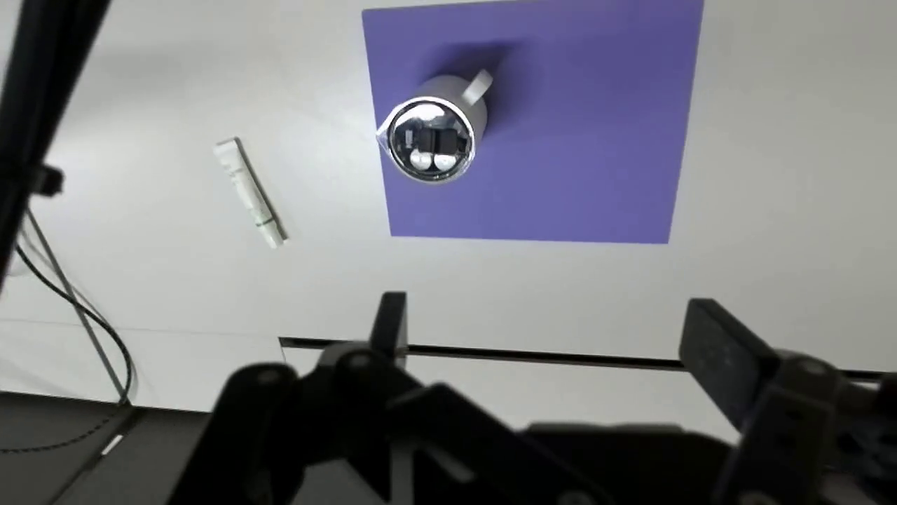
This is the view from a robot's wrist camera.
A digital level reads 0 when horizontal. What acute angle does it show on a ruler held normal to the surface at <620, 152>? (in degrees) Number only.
88
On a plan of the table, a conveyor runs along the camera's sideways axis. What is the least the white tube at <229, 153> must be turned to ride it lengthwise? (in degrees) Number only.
68
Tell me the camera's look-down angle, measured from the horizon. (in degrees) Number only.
59
